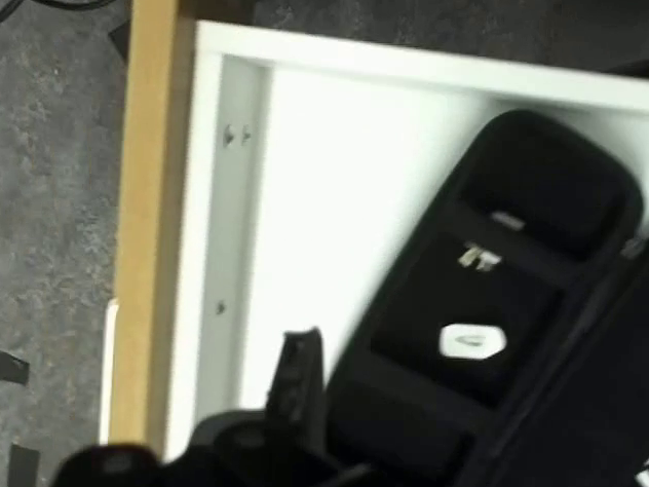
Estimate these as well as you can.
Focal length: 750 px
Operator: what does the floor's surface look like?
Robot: mottled grey
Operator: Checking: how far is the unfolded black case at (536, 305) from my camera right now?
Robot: 17.2 inches
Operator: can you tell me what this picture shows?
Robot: a view from above of a black case lying in a white drawer, with a dark gripper at the bottom and a grey floor off to the left.
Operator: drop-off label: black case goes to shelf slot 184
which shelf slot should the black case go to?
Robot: slot 184
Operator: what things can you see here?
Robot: an open black case, a white drawer, a wooden edge, a dark gripper, grey floor
